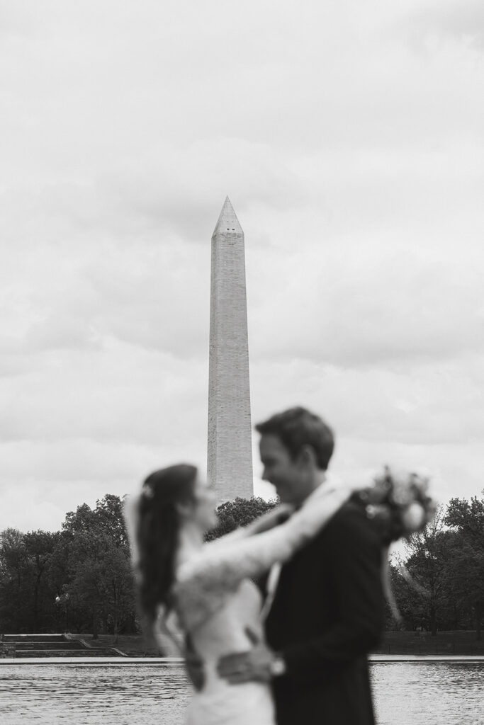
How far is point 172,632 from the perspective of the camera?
3986mm

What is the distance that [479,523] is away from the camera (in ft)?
194

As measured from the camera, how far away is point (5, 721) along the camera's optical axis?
60.5 ft

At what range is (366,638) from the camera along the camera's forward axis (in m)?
3.61

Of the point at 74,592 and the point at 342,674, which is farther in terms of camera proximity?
the point at 74,592

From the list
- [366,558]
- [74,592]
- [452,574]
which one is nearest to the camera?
[366,558]

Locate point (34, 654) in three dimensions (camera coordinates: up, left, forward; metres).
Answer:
(-14.31, 10.16, 54.59)

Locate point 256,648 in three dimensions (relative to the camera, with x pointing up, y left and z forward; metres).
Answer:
(-0.97, -0.05, 3.77)

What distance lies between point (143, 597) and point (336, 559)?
0.72 m

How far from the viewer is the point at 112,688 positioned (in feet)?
88.3

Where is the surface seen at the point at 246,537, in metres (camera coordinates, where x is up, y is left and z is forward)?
(-0.64, -0.02, 4.09)

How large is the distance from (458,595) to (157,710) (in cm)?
3604

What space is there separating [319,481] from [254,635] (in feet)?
1.92

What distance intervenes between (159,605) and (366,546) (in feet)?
2.54

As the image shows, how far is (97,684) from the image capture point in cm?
2845

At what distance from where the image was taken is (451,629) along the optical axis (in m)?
78.1

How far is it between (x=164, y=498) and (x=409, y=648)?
51508mm

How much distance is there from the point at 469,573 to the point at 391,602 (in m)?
49.5

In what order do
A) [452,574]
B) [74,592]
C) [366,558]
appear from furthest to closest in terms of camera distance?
[74,592] > [452,574] > [366,558]

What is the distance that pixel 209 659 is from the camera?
12.5 feet

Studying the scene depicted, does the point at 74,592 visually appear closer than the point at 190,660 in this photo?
No

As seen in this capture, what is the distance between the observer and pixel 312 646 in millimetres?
3627
